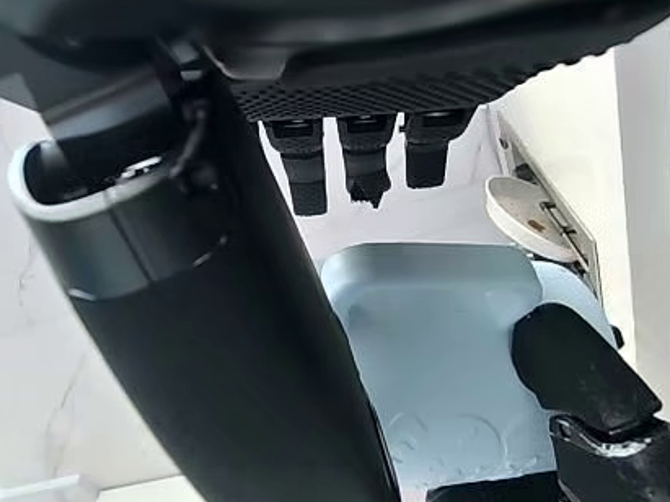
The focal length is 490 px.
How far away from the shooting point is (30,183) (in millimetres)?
59

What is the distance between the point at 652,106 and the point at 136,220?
0.428 m

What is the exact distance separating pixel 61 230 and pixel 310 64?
37 mm

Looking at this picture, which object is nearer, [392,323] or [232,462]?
[232,462]

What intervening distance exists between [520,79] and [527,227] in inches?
24.95

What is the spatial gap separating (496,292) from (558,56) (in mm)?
86

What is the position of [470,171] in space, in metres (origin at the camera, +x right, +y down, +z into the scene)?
(0.265, -0.157, 0.994)

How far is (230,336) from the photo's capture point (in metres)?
0.068

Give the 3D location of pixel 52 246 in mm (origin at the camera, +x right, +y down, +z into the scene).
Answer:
(-36, -1, 60)

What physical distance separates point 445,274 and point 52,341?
3.466ft

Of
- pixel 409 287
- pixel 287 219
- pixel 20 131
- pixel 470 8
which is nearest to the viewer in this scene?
pixel 470 8

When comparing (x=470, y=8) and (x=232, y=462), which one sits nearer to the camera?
(x=470, y=8)

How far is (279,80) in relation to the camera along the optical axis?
0.063m

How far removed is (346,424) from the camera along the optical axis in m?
0.084

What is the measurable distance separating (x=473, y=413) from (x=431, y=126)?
0.282 ft

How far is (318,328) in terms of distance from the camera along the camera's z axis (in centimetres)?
7.7

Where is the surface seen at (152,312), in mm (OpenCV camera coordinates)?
(-25, 8, 65)

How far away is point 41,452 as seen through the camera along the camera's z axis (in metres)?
1.132

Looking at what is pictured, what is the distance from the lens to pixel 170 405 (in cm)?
7.2

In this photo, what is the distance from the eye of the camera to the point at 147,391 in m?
0.071

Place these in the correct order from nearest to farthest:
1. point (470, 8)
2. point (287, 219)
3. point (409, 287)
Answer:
point (470, 8)
point (287, 219)
point (409, 287)

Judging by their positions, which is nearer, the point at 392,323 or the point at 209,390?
the point at 209,390

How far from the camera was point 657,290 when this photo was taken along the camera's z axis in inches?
18.87
